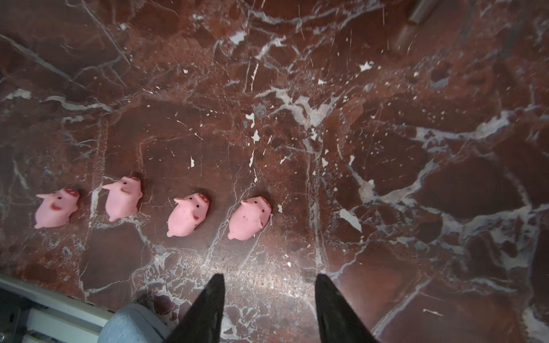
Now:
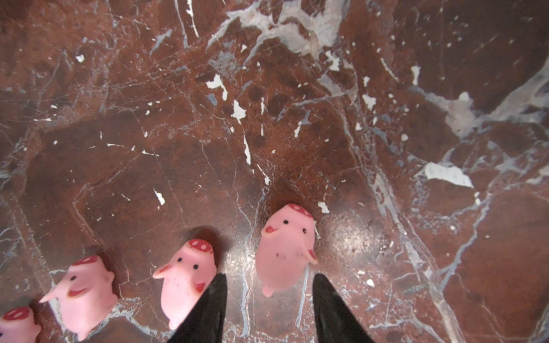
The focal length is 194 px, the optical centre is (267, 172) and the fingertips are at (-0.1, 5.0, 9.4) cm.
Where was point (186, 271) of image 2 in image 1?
[192, 205]
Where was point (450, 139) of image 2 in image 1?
[358, 201]
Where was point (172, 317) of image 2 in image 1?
[172, 229]
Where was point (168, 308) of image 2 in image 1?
[171, 223]
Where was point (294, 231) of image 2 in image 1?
[257, 208]
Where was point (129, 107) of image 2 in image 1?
[199, 107]
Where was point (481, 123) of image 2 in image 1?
[375, 199]
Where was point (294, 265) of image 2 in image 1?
[251, 225]
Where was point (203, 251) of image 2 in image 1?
[204, 201]
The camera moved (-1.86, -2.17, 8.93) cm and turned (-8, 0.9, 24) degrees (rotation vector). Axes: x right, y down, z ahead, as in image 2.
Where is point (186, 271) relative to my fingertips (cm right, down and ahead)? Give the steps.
Same point in image 1: (192, 205)
Lens distortion: small
Corrected for the turn = (192, 205) rotated by (8, -0.9, -24) degrees = (204, 206)
Shift in y = 206 - 271 = -65 px
Pixels from centre = 206 - 172 = 34 px
Depth = (focal length × move down - pixels from centre × move ahead) / shift = (194 × (-2.17) - 34 × 8.93) / (-65) = (-420.98 - 303.62) / (-65) = -724.6 / (-65) = 11.1 cm
Right of the camera ≈ -4.7 cm
Down from the camera ≈ 5.3 cm
Offset = (right, down, depth) - fingertips = (-4.7, 5.3, 11.1) - (-0.1, 5.0, 9.4) = (-4.6, 0.3, 1.7) cm
Between the fingers? maybe
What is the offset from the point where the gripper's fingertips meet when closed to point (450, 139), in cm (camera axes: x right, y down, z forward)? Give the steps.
Same point in image 1: (358, 201)
Lens distortion: small
Corrected for the turn = (358, 201) rotated by (8, -0.9, -24) degrees = (353, 136)
Shift in x = 353 - 450 = -97 px
Pixels from centre = 353 - 267 = 86 px
Depth = (focal length × move right - pixels from centre × move ahead) / shift = (194 × (-1.86) - 86 × 8.93) / (-97) = (-360.84 - 767.98) / (-97) = -1128.82 / (-97) = 11.6 cm
Right of the camera = (x - centre x) × depth / focal length = (450 - 267) × 11.6 / 194 = 10.9 cm
Down from the camera = (y - centre y) × depth / focal length = (139 - 172) × 11.6 / 194 = -2.0 cm
Offset = (right, down, depth) - fingertips = (10.9, -2.0, 11.6) - (-0.1, 5.0, 9.4) = (11.0, -7.0, 2.2) cm
Between the fingers? no
